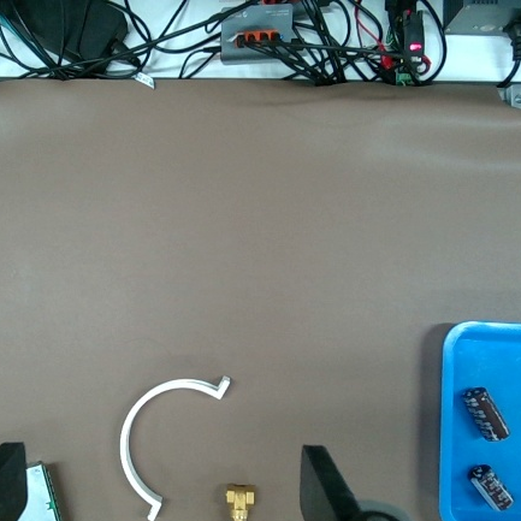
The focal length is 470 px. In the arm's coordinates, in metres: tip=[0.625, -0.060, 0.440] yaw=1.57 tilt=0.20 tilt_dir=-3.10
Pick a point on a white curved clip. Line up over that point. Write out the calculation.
White curved clip: pixel (206, 388)
Going straight down, the gripper lands at: (189, 380)
Gap right in the picture ≈ 0.020 m
Gap up in the picture ≈ -0.010 m
Picture right, in the arm's axes = (cos(yaw), sin(yaw)) = (cos(1.57), sin(1.57)) = (0.001, 1.000)
Picture up, in the arm's axes = (-sin(yaw), cos(yaw)) = (-1.000, 0.001)
Move = gap right × picture right + gap up × picture up = 0.020 × (0.001, 1.000) + (-0.010) × (-1.000, 0.001) = (0.010, 0.020) m
Goal = tip + move = (0.625, -0.060) + (0.010, 0.020) = (0.635, -0.040) m
Distance to move = √(0.010² + 0.020²) = 0.022 m
Already lined up (within 0.02 m)? 0.022 ≥ 0.02, so no
